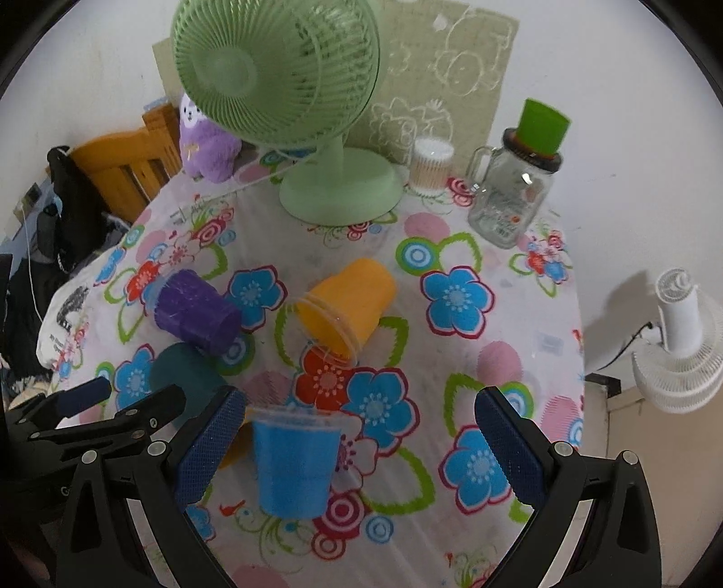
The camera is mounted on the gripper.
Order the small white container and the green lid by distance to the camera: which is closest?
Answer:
The green lid
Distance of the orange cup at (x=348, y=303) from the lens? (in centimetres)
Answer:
Around 21.3 cm
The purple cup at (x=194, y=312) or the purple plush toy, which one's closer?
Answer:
The purple cup
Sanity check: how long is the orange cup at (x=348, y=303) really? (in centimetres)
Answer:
Around 9.5 cm
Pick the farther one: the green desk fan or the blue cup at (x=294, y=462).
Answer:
The green desk fan
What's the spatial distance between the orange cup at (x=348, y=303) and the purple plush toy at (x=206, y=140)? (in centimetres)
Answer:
Around 37.3 cm
